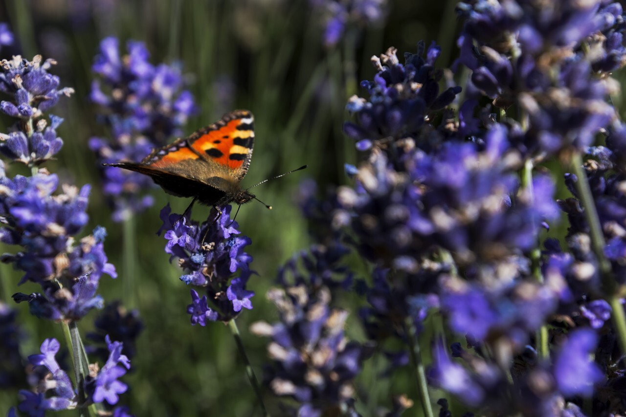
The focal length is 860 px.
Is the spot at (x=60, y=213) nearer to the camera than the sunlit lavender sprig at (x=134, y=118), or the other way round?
spot at (x=60, y=213)

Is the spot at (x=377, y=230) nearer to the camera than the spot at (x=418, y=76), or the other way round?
spot at (x=377, y=230)

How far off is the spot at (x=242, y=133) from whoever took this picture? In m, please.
0.228

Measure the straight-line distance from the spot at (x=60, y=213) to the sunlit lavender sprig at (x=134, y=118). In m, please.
0.095

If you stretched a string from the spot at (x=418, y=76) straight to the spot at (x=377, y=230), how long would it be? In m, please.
0.041

